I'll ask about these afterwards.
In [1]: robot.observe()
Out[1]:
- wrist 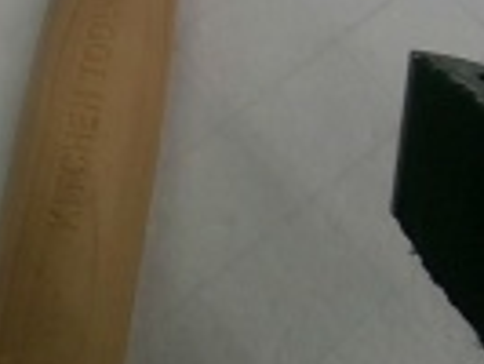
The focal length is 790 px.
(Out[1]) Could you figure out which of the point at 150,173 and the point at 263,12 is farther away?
the point at 263,12
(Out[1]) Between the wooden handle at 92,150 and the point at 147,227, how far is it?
1.9 cm
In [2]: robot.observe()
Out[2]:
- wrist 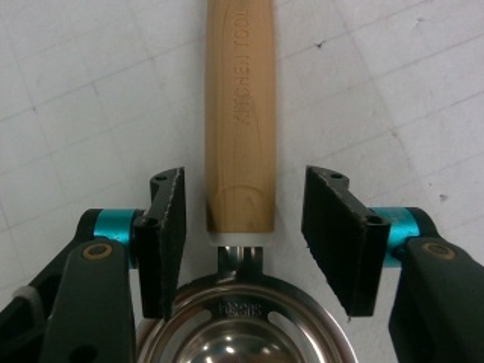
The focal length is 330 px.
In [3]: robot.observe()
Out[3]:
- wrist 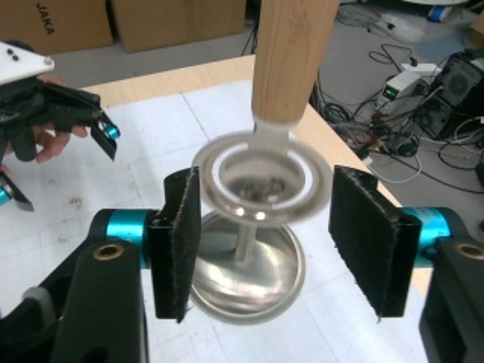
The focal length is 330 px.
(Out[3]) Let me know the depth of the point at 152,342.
32.2 cm
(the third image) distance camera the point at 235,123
53.8 cm
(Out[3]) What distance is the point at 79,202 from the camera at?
41.8 cm
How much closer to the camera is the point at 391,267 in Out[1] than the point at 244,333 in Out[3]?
19.9 cm
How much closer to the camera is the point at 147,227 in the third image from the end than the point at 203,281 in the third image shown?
22.5 cm
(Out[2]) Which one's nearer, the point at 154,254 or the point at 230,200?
the point at 154,254
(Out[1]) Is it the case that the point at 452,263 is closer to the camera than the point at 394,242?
yes
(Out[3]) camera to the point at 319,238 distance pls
41.4 cm
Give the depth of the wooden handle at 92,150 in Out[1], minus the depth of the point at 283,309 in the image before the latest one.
3.3 cm
